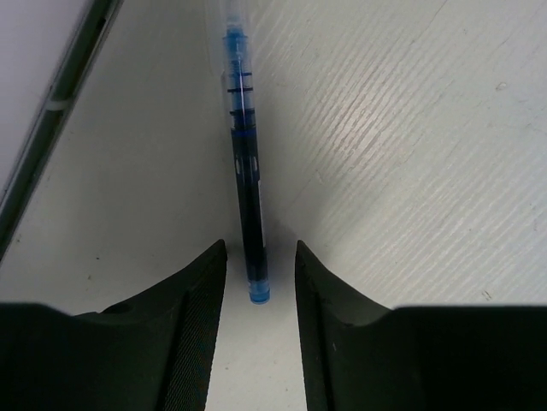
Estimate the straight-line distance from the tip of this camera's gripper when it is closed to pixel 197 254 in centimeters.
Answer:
2.8

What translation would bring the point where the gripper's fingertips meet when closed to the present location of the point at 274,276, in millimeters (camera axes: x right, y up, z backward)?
(7, -14, -7)

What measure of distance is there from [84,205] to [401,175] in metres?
0.134

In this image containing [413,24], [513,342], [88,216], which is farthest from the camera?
[88,216]

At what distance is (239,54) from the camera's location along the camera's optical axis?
0.389 ft

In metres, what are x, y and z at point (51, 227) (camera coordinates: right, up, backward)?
(-0.096, -0.007, -0.144)

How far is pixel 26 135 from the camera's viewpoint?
0.127 meters

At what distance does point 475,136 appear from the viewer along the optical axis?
13.5 cm

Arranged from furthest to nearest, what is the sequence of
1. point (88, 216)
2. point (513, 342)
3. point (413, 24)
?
1. point (88, 216)
2. point (413, 24)
3. point (513, 342)

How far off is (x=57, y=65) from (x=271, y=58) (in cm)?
7.7

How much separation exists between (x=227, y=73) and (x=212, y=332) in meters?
0.093

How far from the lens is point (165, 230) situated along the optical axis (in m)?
0.146

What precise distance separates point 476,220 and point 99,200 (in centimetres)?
16.5

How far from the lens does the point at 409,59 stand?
124mm

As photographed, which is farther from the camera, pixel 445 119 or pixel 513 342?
pixel 445 119

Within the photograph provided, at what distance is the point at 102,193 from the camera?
0.139 meters

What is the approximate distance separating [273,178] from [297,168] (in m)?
0.011

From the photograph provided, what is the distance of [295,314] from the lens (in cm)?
16.5

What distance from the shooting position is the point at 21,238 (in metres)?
0.145

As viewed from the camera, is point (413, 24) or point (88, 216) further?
point (88, 216)

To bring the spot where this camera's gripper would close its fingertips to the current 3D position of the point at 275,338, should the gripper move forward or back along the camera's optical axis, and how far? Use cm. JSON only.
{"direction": "forward", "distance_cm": 2.0}

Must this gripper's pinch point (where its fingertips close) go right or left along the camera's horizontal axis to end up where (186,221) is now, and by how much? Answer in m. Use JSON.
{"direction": "left", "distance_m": 0.031}

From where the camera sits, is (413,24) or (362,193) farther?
(362,193)

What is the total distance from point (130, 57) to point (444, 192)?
0.447 ft

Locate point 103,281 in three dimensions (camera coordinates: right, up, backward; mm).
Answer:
(-79, -33, -154)

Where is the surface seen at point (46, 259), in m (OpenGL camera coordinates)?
(-0.103, -0.022, -0.150)

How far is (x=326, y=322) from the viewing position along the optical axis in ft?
0.220
